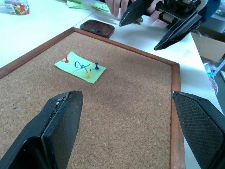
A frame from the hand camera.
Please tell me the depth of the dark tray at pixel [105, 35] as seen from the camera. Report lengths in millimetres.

It's roughly 376 mm from the lens.

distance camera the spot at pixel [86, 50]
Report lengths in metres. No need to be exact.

That's 0.31 m.

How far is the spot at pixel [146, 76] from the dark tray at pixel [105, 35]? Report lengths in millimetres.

About 178 mm.

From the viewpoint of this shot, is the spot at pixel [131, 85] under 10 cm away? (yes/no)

no

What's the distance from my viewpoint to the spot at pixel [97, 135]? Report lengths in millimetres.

Somewhere near 172 mm.

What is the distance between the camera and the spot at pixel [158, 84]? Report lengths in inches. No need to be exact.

Approximately 10 in.

